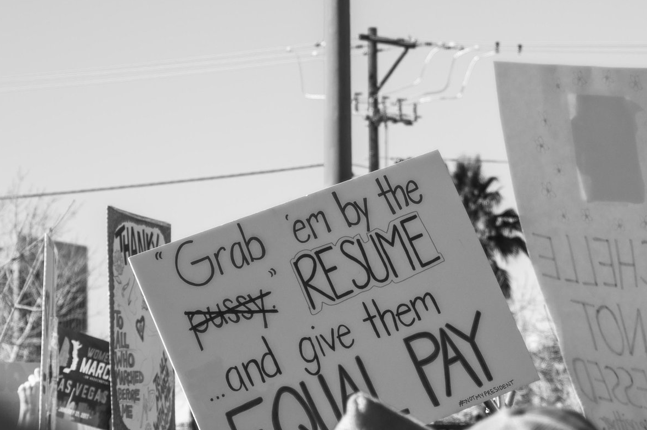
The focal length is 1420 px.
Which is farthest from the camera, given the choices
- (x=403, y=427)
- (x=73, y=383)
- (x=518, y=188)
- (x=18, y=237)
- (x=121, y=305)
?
(x=18, y=237)

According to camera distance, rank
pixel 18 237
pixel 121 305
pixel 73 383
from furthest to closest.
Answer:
1. pixel 18 237
2. pixel 73 383
3. pixel 121 305

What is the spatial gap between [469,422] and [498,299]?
2798 cm

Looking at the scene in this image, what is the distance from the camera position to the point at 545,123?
15.2ft

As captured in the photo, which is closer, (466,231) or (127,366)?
(466,231)

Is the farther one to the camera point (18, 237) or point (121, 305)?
point (18, 237)

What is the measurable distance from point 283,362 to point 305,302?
0.28 meters

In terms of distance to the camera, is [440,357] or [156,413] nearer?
[440,357]

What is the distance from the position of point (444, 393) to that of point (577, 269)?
659mm

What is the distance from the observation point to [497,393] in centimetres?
487

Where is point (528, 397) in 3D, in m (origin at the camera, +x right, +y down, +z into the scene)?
(4.43, 3.95, 30.58)

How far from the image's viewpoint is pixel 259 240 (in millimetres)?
5056

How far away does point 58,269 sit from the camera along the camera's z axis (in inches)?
1219

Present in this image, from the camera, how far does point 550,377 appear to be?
123 feet

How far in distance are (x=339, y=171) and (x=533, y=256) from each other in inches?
127

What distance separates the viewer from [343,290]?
506cm

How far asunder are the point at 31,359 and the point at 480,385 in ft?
81.2

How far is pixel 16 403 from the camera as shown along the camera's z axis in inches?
41.7

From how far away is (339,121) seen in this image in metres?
7.66

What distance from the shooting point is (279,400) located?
4.73m

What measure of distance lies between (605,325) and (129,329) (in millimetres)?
3436

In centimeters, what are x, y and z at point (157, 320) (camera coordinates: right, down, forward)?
(-57, 36, 484)

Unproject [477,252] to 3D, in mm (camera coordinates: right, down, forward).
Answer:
(562, 139, 5189)
